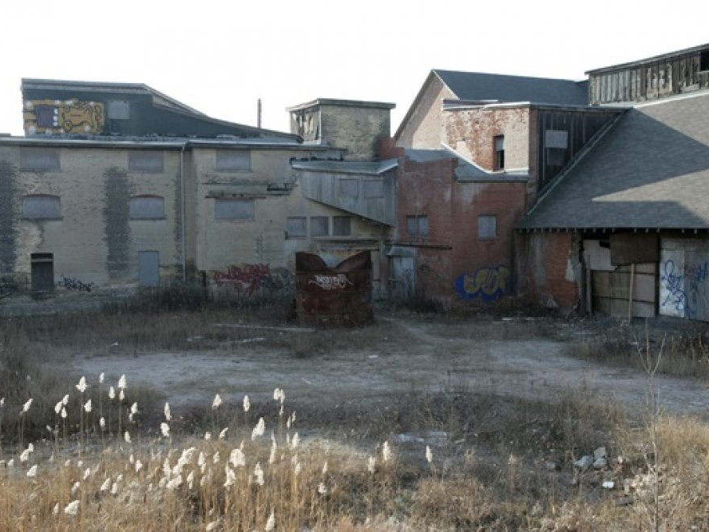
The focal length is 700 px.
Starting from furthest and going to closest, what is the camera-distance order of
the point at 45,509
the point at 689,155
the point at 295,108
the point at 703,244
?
1. the point at 295,108
2. the point at 689,155
3. the point at 703,244
4. the point at 45,509

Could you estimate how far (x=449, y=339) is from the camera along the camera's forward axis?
19.5 metres

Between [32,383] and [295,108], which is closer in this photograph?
[32,383]

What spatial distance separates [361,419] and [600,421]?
348 centimetres

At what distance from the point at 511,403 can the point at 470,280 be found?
13617 millimetres

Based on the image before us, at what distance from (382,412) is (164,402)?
367cm

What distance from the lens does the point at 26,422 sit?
1023cm

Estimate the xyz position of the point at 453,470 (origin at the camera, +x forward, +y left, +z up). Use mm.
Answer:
(8180, -1161, -2391)

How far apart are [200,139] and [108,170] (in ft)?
13.2

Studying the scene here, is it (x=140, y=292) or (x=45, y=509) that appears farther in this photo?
(x=140, y=292)

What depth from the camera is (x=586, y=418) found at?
10.2 metres

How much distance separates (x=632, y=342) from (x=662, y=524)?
11723 mm

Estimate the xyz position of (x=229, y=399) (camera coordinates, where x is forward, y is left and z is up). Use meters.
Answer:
(12.08, 2.14, -2.30)

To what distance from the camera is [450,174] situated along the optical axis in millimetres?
24565

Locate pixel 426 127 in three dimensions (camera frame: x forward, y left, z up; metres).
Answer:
(38.61, -3.98, 7.63)

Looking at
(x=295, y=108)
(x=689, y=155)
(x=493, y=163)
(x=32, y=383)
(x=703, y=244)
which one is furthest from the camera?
(x=295, y=108)

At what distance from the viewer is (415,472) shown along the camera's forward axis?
816 cm

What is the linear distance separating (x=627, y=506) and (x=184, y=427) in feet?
19.7

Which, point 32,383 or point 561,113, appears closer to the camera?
point 32,383

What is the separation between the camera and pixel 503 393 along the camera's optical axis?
1246 centimetres

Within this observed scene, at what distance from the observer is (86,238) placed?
2699 cm

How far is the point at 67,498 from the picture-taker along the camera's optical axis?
6596mm

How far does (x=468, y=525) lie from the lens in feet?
22.9
